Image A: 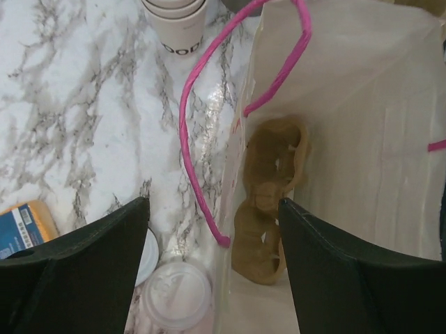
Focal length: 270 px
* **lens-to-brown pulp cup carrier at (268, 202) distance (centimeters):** 36.2
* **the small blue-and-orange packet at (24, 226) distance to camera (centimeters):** 35.1
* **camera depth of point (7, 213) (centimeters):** 35.2
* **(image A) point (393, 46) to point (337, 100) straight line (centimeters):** 9.5
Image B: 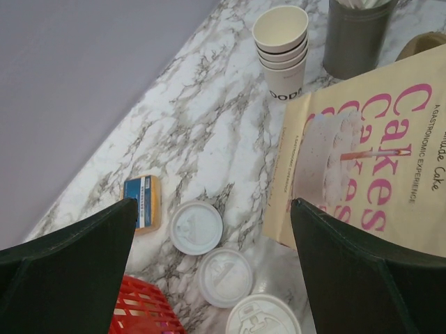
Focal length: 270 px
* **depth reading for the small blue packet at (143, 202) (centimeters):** 50.8
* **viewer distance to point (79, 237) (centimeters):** 9.1
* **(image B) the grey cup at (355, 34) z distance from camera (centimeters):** 45.4
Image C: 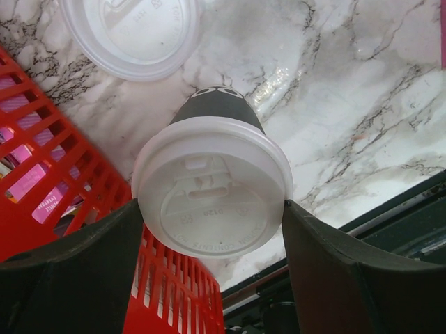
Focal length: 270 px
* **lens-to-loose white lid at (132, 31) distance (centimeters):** 20.2
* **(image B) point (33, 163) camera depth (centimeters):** 53.5
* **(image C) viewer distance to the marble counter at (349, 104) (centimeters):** 23.3
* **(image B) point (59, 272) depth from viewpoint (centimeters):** 8.0
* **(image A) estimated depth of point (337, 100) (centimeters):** 28.7
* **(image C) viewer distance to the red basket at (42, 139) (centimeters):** 19.6
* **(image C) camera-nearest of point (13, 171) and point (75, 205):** point (13, 171)
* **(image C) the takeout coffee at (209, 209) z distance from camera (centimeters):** 14.3
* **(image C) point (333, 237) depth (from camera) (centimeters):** 9.1
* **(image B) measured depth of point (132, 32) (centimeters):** 58.0
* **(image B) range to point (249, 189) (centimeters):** 50.4
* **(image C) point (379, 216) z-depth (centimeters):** 30.9
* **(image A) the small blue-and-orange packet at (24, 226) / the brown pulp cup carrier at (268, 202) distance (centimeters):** 32.0
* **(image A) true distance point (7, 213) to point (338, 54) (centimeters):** 42.6
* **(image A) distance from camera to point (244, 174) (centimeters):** 39.6
